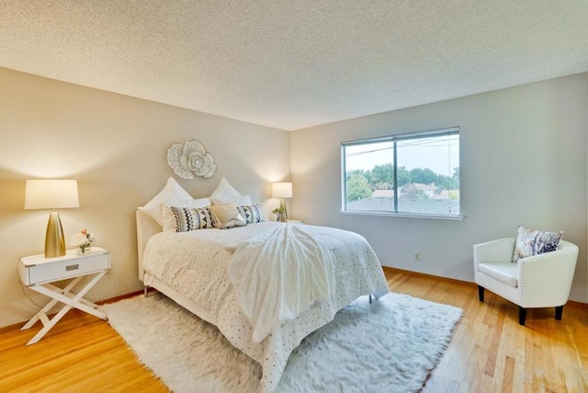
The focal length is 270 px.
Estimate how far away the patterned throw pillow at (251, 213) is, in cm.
385.1
